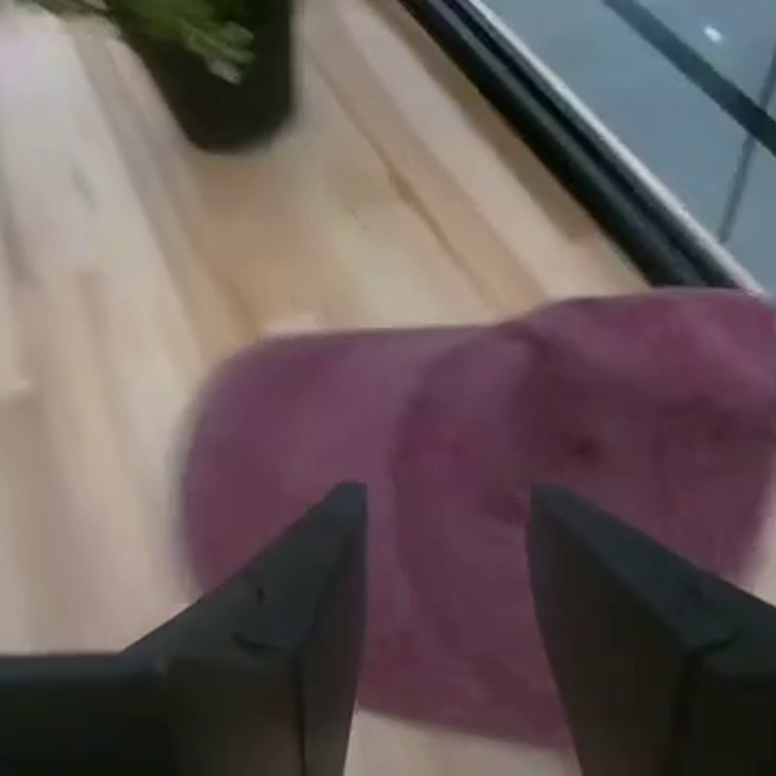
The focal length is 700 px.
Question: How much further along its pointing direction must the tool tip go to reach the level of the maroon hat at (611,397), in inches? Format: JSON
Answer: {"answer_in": 4.6}

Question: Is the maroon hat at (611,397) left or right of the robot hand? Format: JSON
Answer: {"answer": "right"}

